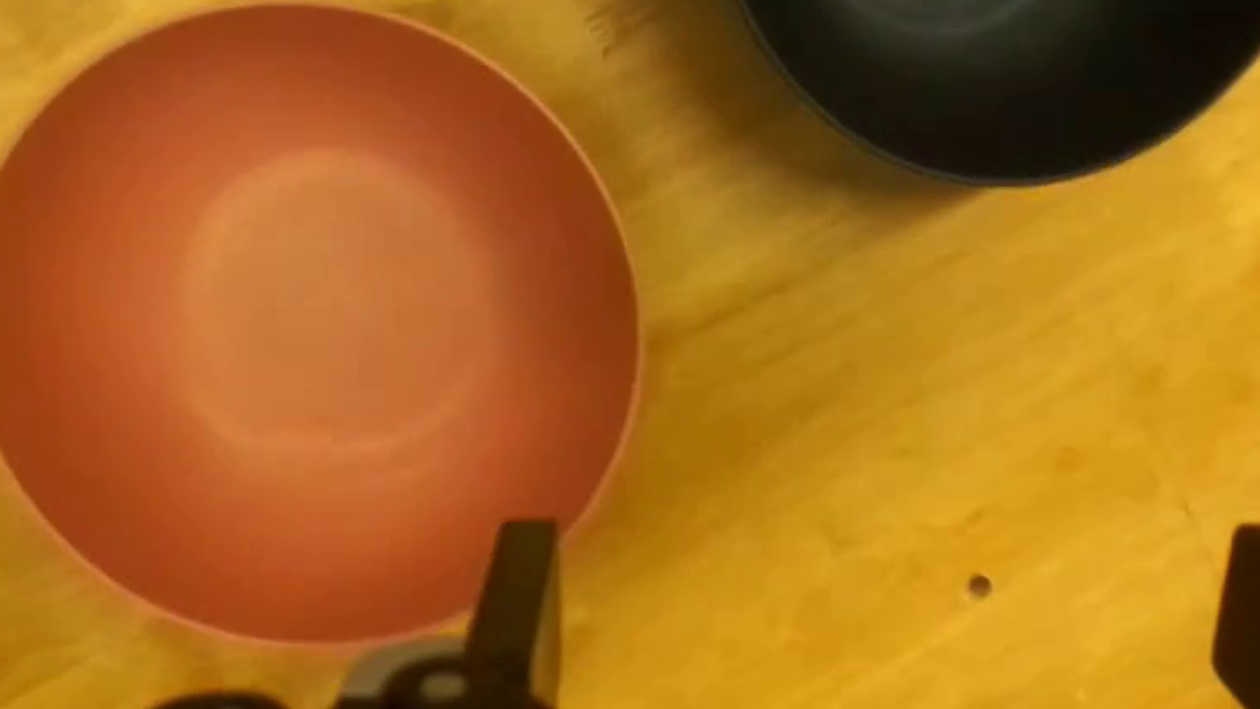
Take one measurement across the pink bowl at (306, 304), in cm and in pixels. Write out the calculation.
Actual size ~ 17.0 cm
Opposite edges: (47, 522), (553, 117)
Apparent size = sqrt((553 - 47)**2 + (522 - 117)**2) = 648 px
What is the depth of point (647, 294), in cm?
39.1
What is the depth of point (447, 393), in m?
0.389
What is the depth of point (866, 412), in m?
0.414
